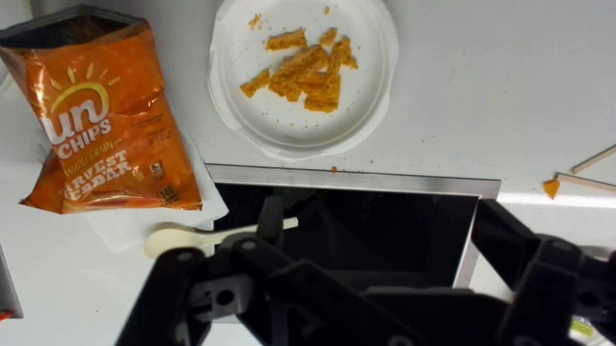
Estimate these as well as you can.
Prompt: What's the distance from my viewpoint to the bin at (356, 180) (m)? Tell me briefly.
Response: Maybe 0.329m.

Prompt: Let me check the distance from the counter at (482, 86) to the white plate at (363, 99). Measure in m. Tell me briefly.
Response: My estimate is 0.102m.

Prompt: What's the depth of the spot at pixel (195, 286) in this frame (m)? Tell me briefly.
Response: 0.096m or so.

Prompt: Which is farther from the spot the photo was taken from, the spot at pixel (370, 128) or the spot at pixel (80, 209)? Tell me briefly.
Response: The spot at pixel (370, 128) is farther.

